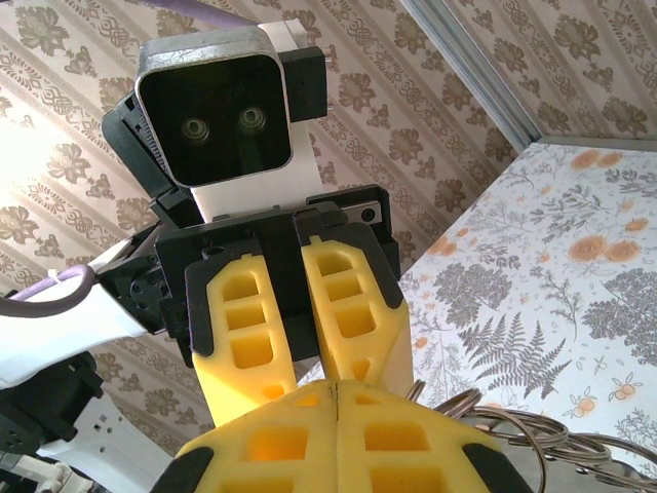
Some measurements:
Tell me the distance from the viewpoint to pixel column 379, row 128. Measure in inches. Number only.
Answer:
29.0
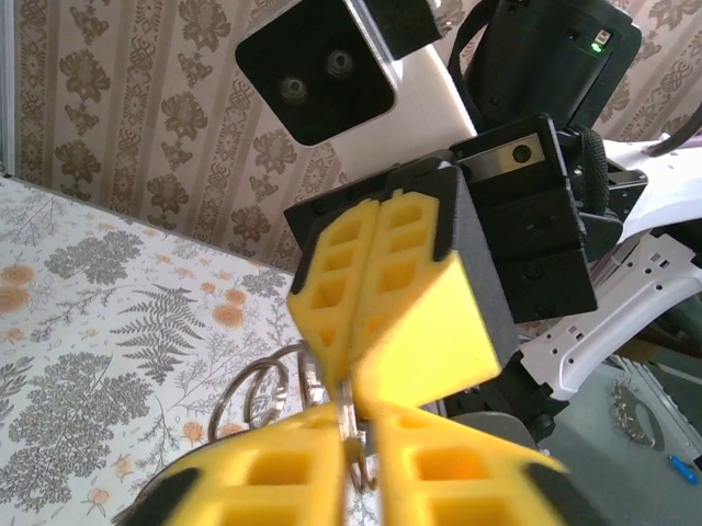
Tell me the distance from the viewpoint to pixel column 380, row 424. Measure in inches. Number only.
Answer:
3.2
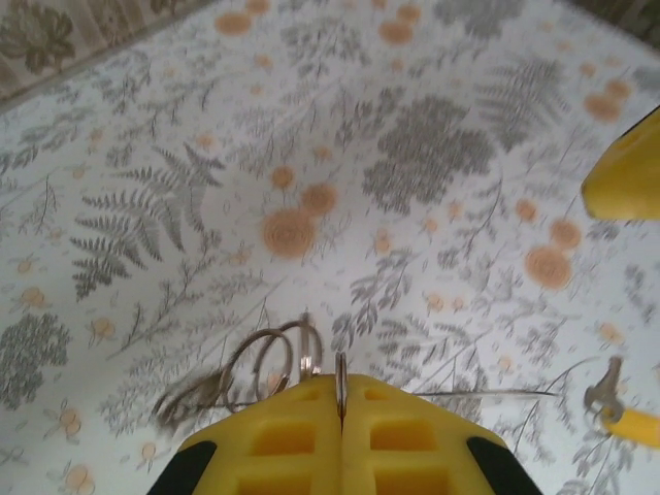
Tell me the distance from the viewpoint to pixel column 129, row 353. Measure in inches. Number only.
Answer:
11.1
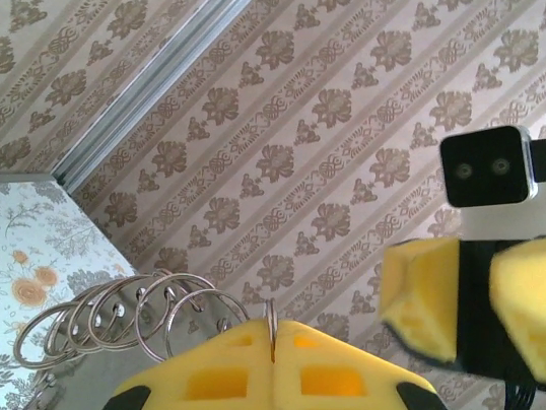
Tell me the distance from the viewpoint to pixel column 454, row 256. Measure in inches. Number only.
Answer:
7.6
